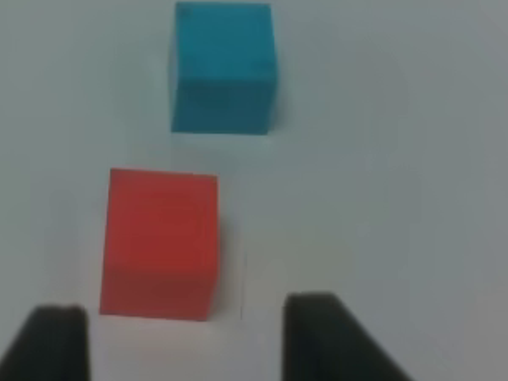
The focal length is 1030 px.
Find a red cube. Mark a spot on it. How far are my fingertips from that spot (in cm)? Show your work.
Where the fingertips would meet: at (163, 348), depth ≈ 12.0 cm
Red cube: at (160, 244), depth ≈ 36.2 cm
Forward = object depth - fingertip depth = 36.2 - 12.0 = 24.2 cm
Right of the fingertips ≈ 0.4 cm
Down from the fingertips ≈ 2.4 cm
Total distance = √(forward² + right² + down²) = √(24.2² + 0.4² + 2.4²) = 24.3 cm
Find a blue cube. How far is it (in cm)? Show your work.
Position in the image: (224, 66)
Edge pixels: (225, 2), (225, 132)
Size in the image = 132 - 2 = 130 px
Real size ≈ 5.5 cm
Depth = focal length × real size / size in the image = 1030 × 5.5 / 130 = 43.6 cm
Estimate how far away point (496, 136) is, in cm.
45.2
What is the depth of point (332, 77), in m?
0.465
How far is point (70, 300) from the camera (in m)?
0.387
